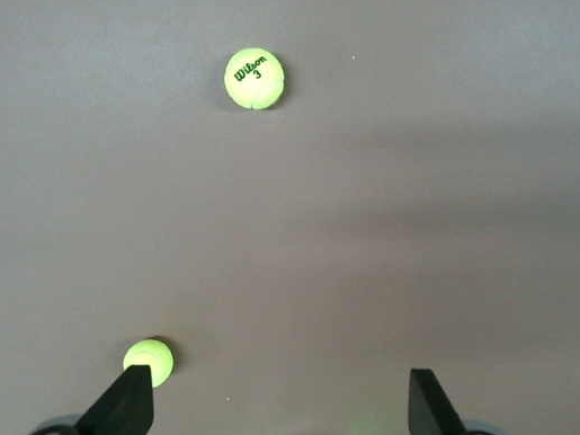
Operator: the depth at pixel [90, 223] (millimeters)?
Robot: About 602 mm.
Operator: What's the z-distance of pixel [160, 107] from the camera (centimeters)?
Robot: About 55.9 cm.
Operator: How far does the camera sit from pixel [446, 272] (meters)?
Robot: About 0.612 m.
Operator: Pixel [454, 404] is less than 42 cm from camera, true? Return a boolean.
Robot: False
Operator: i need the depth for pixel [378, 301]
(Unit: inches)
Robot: About 24.7 in.
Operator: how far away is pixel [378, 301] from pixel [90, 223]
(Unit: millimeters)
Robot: About 416 mm.
